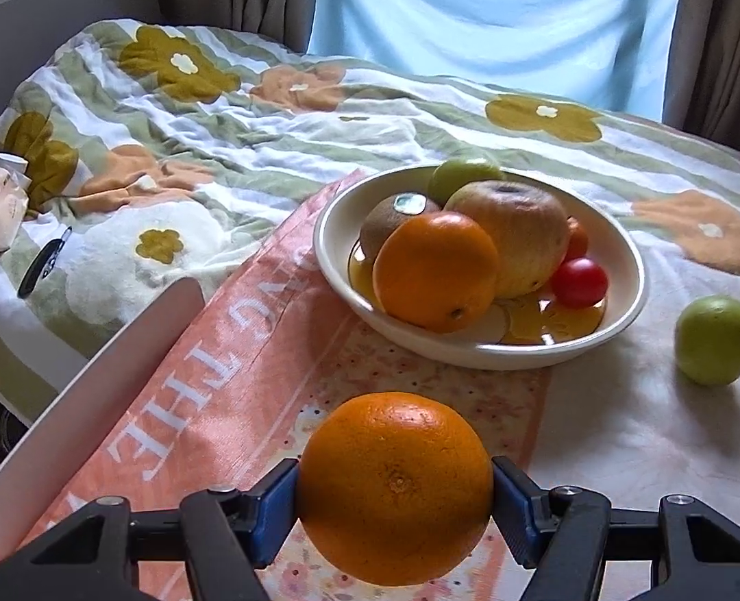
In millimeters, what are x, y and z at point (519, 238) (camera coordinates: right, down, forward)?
(76, -32, 253)

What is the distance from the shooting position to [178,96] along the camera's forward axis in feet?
3.357

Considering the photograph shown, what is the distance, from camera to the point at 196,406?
23.0cm

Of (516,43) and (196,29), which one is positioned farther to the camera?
(516,43)

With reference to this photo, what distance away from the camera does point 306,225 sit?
34.5 centimetres

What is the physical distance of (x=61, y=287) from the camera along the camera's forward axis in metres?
0.610

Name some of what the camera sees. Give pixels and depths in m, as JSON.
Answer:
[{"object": "fruit-filled bowl", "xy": [621, 314], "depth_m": 0.254}, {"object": "large orange", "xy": [395, 486], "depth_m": 0.115}]

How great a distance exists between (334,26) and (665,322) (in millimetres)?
1574

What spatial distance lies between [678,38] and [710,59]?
112 mm

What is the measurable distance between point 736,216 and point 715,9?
0.766 m

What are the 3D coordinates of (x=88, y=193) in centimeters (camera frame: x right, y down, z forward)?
(-49.7, -20.0, 79.6)

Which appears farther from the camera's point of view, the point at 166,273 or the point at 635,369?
the point at 166,273

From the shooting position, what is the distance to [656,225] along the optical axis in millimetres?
740

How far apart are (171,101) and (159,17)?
0.686m

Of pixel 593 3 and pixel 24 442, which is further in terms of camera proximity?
pixel 593 3

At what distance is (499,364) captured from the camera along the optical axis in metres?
0.232

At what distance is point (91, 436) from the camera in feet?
0.676

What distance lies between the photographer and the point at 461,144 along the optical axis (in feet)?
3.066
